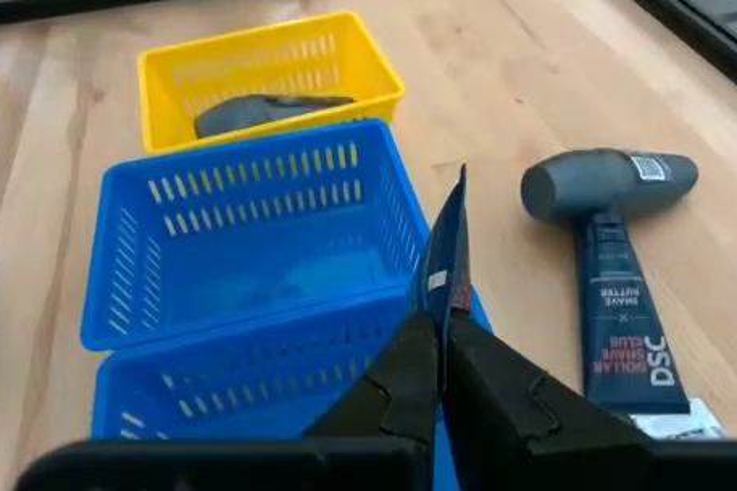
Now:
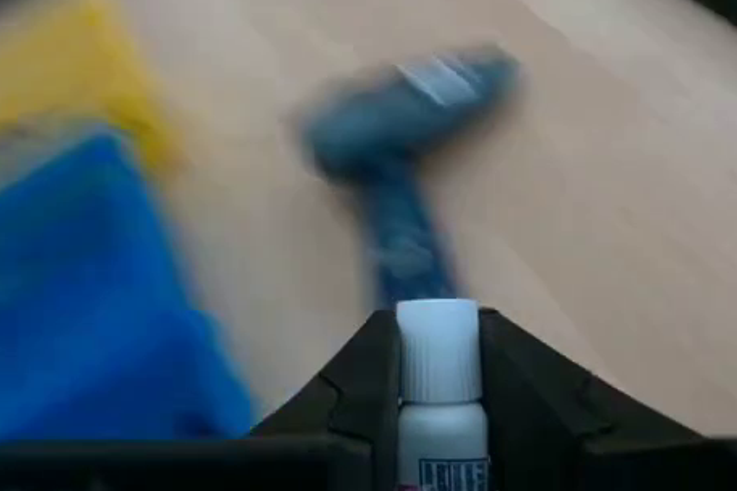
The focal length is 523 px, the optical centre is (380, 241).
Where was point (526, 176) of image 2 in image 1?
[700, 255]
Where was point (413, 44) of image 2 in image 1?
[596, 133]
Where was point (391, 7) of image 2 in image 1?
[575, 100]
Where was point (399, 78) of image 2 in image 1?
[615, 152]
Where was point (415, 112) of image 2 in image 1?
[631, 180]
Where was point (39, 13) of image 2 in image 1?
[246, 22]
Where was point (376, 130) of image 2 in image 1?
[603, 185]
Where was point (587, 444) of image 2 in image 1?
on the gripper
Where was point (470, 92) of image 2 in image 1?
[668, 179]
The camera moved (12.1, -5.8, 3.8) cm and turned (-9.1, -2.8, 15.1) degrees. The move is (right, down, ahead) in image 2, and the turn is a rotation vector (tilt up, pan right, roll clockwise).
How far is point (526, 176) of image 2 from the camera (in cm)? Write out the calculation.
Same point in image 1: (700, 255)
Lens distortion: small
With the camera's turn undone = (700, 255) rotated by (9.1, 2.8, -15.1) degrees = (724, 79)
Shift in x = 724 − 526 = 198 px
Pixels from centre = 724 − 380 = 344 px
Depth = (focal length × move right − pixels from centre × move ahead) / shift = (523 × 12.1 − 344 × 3.8) / 198 = (6328.3 − 1307.2) / 198 = 5021.1 / 198 = 25.4 cm
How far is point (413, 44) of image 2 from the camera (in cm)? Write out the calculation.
Same point in image 1: (596, 133)
Lens distortion: small
With the camera's turn undone = (596, 133) rotated by (9.1, 2.8, -15.1) degrees = (589, -21)
Shift in x = 589 − 413 = 176 px
Pixels from centre = 589 − 380 = 209 px
Depth = (focal length × move right − pixels from centre × move ahead) / shift = (523 × 12.1 − 209 × 3.8) / 176 = (6328.3 − 794.2) / 176 = 5534.1 / 176 = 31.4 cm
